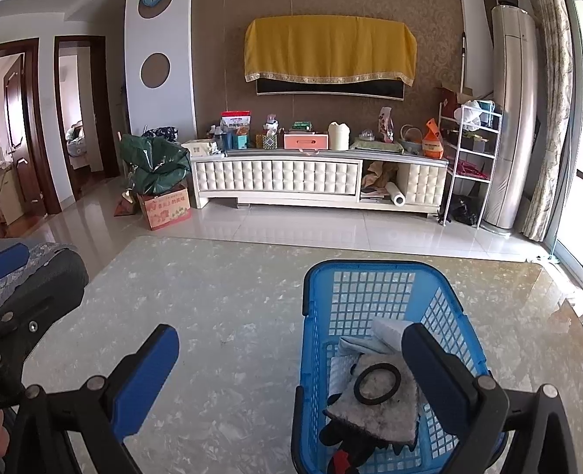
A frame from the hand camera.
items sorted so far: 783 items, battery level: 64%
Query: The pale folded cloth at (389,327): more than 0.12 metres from the lens or not? Format: JSON
Result: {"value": true}
Query: The marble table at (211,308): less than 0.9 metres from camera? Format: JSON
Result: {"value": true}
Query: Which is nearest the camera out of the blue plastic basket at (319,283) and pixel (224,202)? Format: JSON
Result: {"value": "blue plastic basket at (319,283)"}
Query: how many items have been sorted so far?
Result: 783 items
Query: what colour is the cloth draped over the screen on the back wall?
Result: mustard yellow
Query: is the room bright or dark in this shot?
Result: bright
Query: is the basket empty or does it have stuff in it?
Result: it has stuff in it
Query: Find out if the grey fuzzy cloth at (380,409) is farther than 0.4 metres from the camera
Format: JSON
Result: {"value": false}
